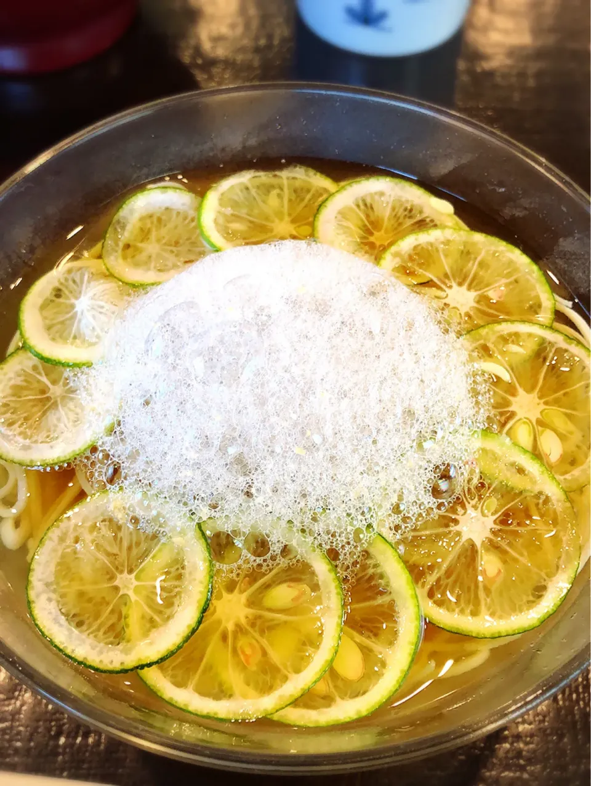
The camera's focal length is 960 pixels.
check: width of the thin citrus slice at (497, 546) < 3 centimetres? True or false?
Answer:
False
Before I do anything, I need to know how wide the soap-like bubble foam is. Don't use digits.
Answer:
Ten centimetres
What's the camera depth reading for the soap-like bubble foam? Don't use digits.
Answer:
Twenty-three centimetres
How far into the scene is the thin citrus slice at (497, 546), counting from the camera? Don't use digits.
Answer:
Twenty-three centimetres
